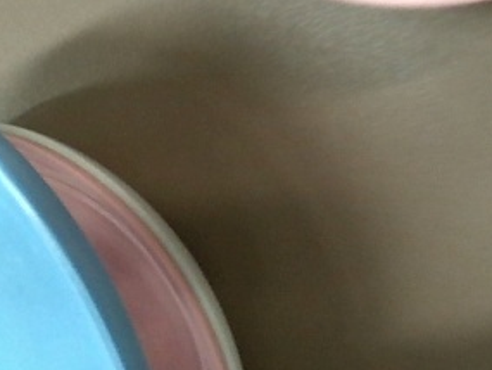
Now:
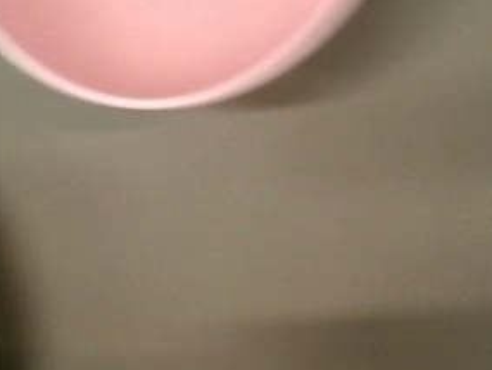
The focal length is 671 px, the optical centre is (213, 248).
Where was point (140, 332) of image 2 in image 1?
[439, 350]
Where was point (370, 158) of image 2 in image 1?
out of view
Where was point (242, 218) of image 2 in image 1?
out of view
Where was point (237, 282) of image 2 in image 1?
out of view
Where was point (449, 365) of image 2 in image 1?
out of view
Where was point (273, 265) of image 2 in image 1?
out of view
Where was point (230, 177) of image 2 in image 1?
out of view
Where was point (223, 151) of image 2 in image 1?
out of view
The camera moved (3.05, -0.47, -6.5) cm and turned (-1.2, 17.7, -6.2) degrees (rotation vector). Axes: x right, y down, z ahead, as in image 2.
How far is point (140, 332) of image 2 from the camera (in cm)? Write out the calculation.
In image 1: (439, 350)
Lens distortion: small
With the camera's turn undone = (439, 350) rotated by (1.2, -17.7, 6.2) degrees = (213, 343)
Shift in x = 213 - 140 = 73 px
Pixels from centre = 213 - 213 = 0 px
Depth = (focal length × move right - pixels from centre × move ahead) / shift = (671 × 3.05 - 0 × (-6.5)) / 73 = (2046.55 - 0) / 73 = 2046.55 / 73 = 28.0 cm
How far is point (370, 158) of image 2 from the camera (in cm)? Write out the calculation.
In image 1: out of view, so can't triangulate
Depth ≈ 23.7 cm
